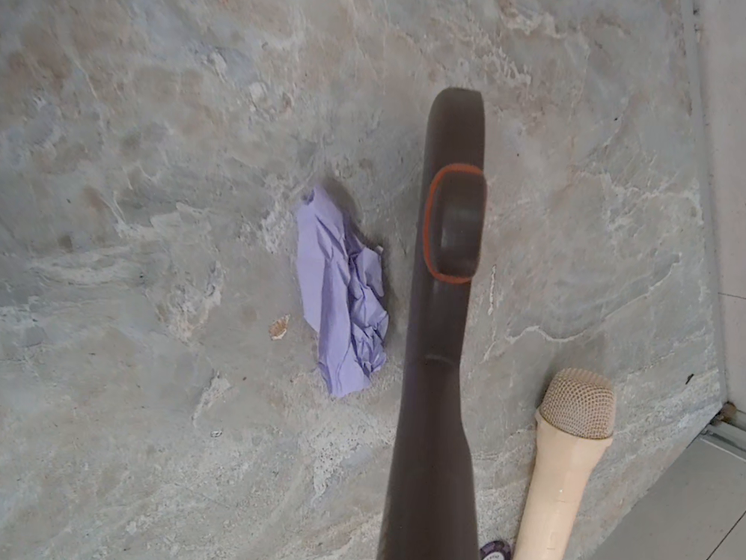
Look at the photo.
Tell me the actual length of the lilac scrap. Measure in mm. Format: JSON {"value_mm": 87}
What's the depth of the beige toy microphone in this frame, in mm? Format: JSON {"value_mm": 334}
